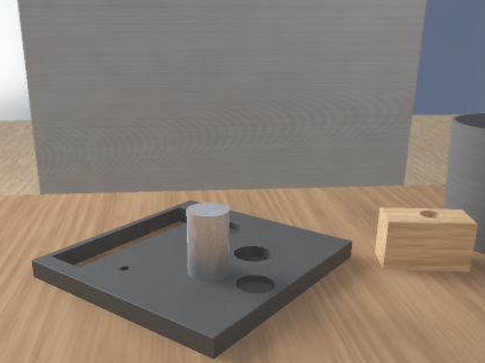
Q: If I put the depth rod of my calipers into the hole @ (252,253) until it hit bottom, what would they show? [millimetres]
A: 8
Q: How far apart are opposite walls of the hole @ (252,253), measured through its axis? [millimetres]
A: 29
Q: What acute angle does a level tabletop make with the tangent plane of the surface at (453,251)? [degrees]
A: 90
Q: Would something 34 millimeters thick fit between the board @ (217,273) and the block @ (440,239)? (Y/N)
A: N
